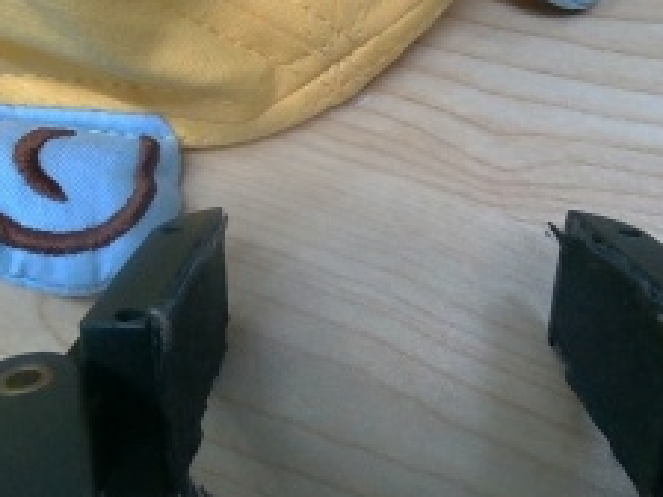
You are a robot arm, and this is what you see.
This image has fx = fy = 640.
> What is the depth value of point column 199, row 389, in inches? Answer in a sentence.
From the viewpoint of this photo, point column 199, row 389 is 3.2 in away.
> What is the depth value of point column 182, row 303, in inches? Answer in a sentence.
From the viewpoint of this photo, point column 182, row 303 is 2.9 in away.
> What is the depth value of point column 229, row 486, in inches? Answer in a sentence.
From the viewpoint of this photo, point column 229, row 486 is 3.9 in away.
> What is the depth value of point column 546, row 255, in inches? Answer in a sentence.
From the viewpoint of this photo, point column 546, row 255 is 4.7 in away.
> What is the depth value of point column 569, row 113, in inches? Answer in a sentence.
From the viewpoint of this photo, point column 569, row 113 is 5.3 in away.
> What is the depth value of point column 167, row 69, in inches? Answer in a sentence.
From the viewpoint of this photo, point column 167, row 69 is 4.2 in away.
